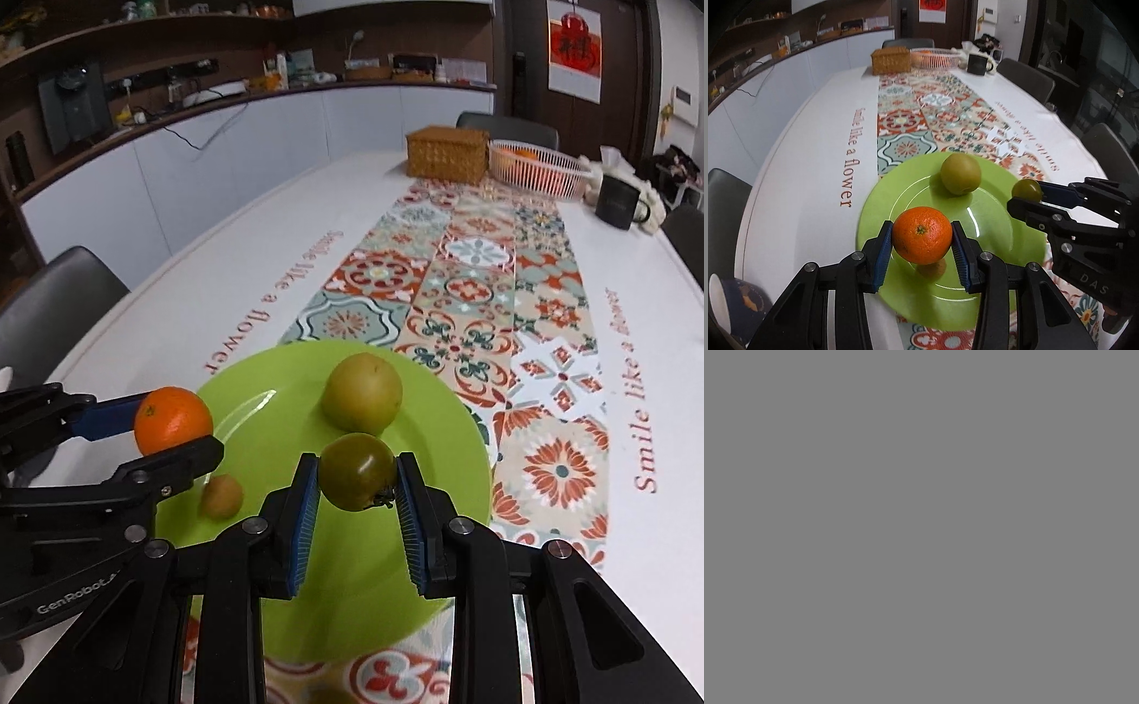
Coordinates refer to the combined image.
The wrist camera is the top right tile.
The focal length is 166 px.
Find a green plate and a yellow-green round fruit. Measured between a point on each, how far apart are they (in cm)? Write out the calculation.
Green plate: at (990, 231), depth: about 17.8 cm
Yellow-green round fruit: at (961, 173), depth: about 17.8 cm
Difference across the image: about 7.8 cm
Depth difference = 17.8 - 17.8 = 0.0 cm
Straight-line distance = sqrt(difference across the image^2 + depth difference^2) = sqrt(7.8^2 + 0.0^2) = 7.8 cm
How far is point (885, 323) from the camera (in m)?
0.119
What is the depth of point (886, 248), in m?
0.090
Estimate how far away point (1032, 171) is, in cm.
24.5
